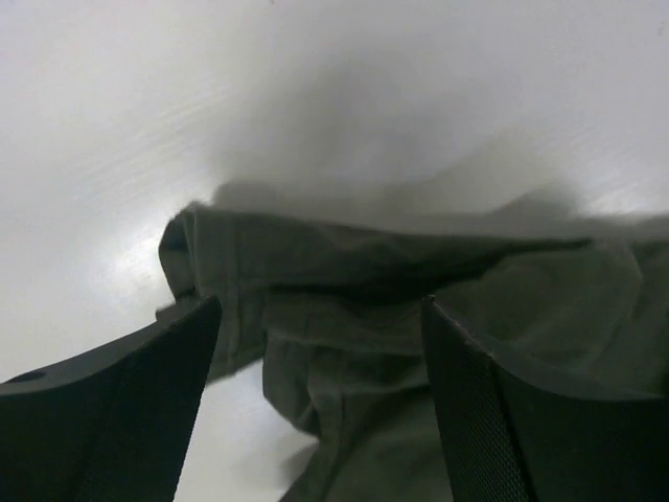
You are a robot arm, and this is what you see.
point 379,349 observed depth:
23 centimeters
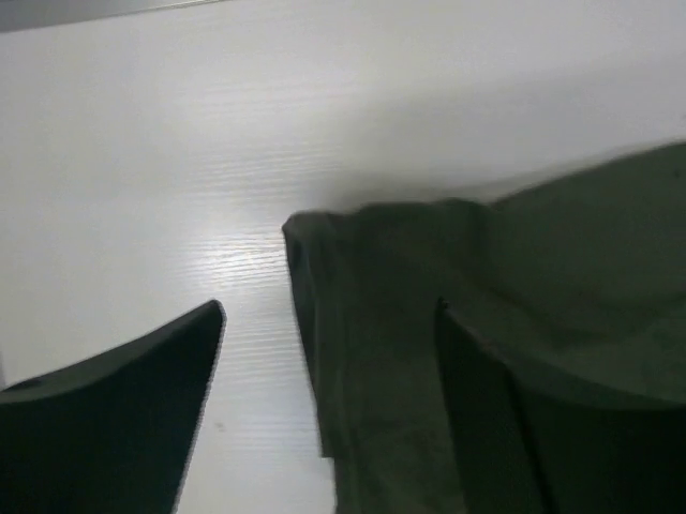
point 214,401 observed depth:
30 centimeters
